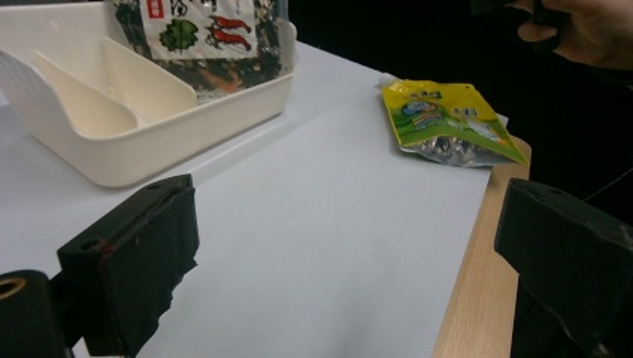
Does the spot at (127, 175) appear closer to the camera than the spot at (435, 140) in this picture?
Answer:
Yes.
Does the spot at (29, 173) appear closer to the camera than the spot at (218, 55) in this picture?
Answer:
Yes.
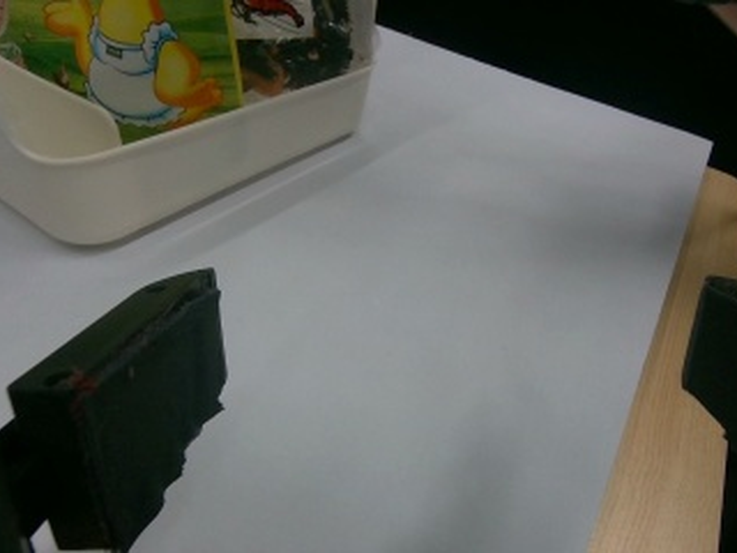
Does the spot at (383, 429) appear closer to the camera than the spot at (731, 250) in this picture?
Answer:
Yes.
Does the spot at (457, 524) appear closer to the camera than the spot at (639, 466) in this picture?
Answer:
Yes.
